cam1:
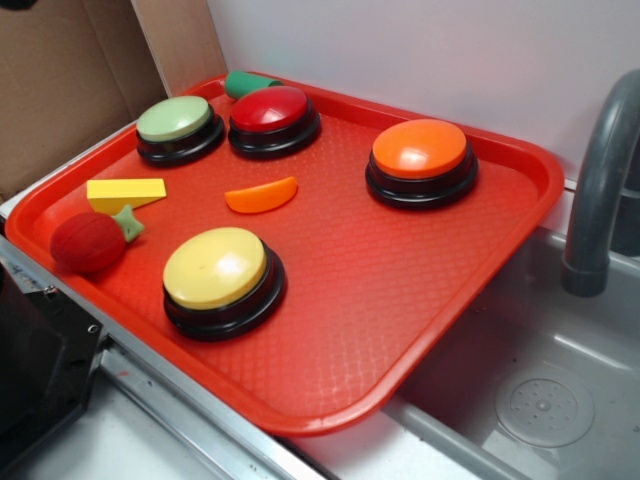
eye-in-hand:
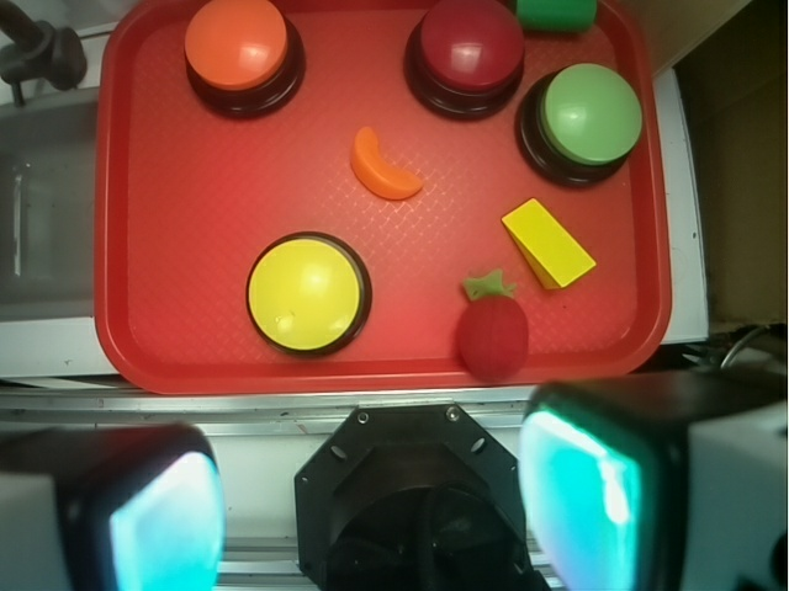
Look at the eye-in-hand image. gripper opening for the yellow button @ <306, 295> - 80 millimeters
